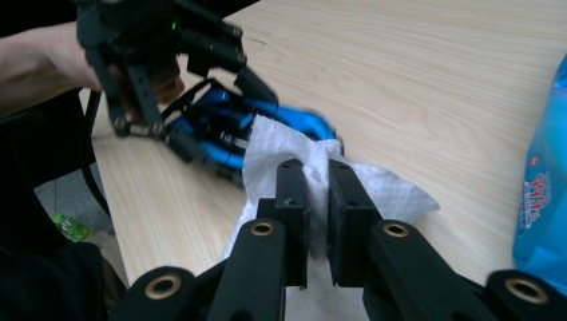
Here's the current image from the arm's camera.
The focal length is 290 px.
Please estimate how far the surface at column 151, row 75 lies from the surface at column 444, row 127. [centimetres] Just the number.

22.3

Depth to the surface at column 324, row 38, please. [centimetres] Just the number.

38.8

What distance separates the surface at column 151, row 75 from the camera, in centimetres? Just the number.

21.3

Let me know the depth of the surface at column 466, row 131. [centimetres] Just the number.

21.3

Where along the depth axis is the surface at column 548, row 104, counting from the camera, in centimetres? Just the number.

15.1

From where this photo was taken, how far away is the surface at column 482, row 35, in centimetres? Just the number.

29.8

